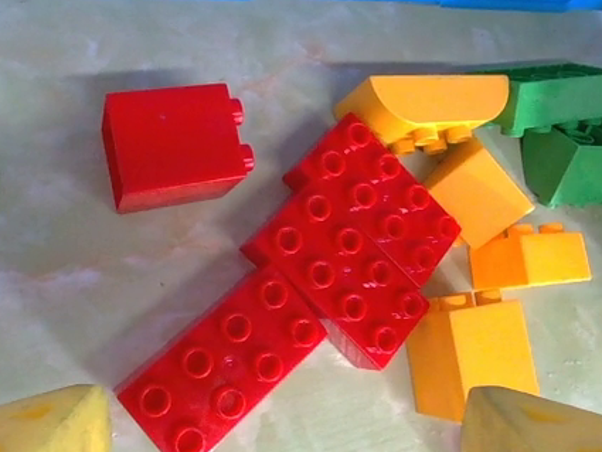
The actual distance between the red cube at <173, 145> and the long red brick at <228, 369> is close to 2.8 inches.
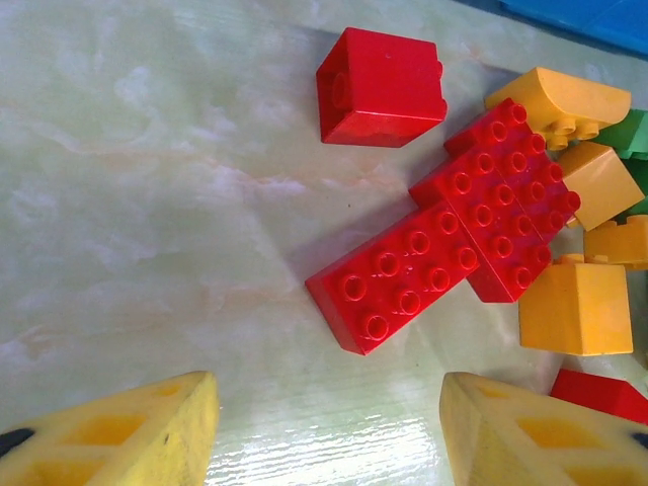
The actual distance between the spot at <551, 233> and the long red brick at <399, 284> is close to 3.2 inches.
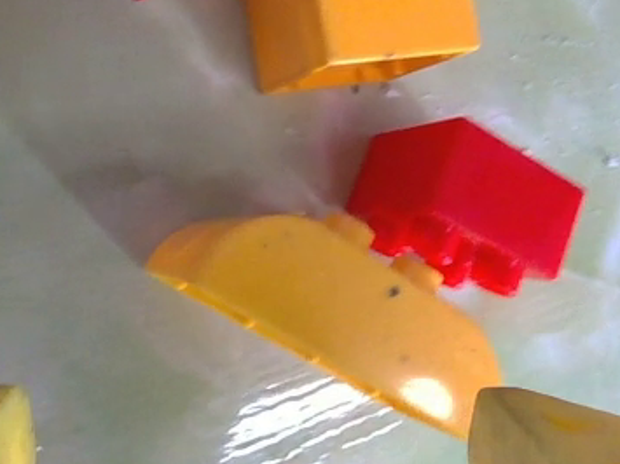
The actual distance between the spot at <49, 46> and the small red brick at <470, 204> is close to 3.3 inches.
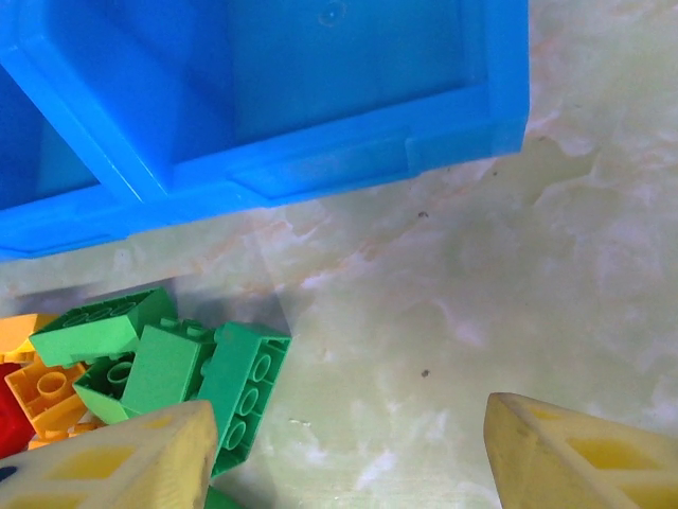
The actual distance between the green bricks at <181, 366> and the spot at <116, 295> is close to 3.5 inches.
